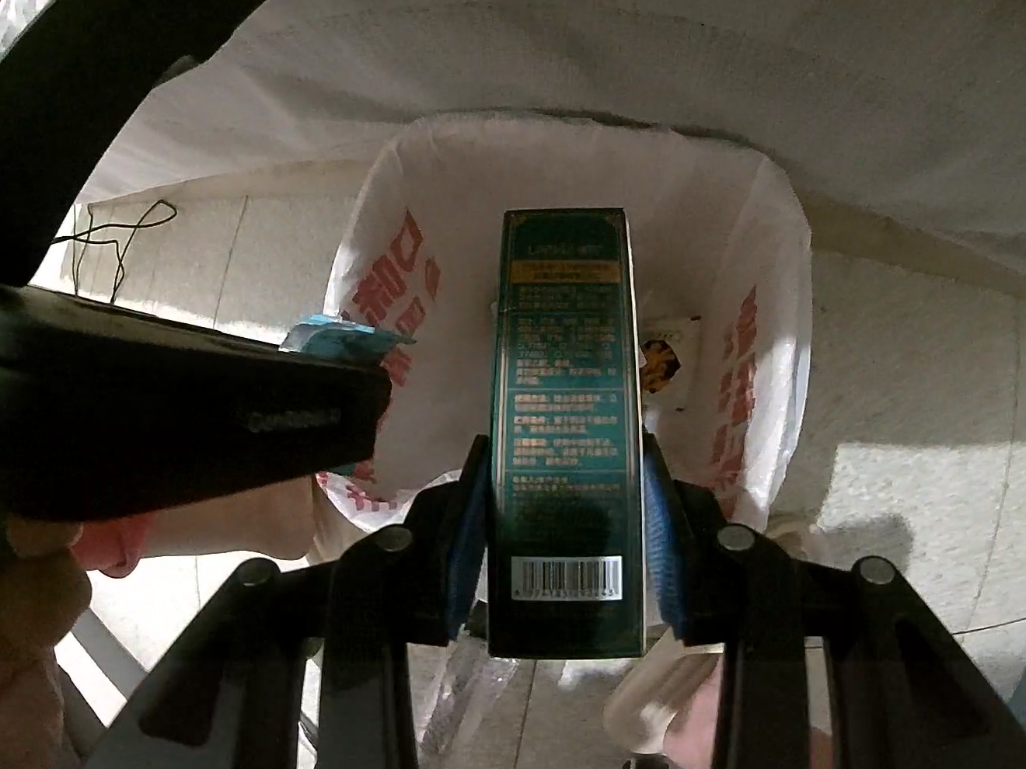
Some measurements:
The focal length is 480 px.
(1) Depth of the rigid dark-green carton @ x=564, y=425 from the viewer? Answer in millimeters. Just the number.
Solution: 110
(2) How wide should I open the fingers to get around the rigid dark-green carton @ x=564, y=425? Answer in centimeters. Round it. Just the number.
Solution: 4
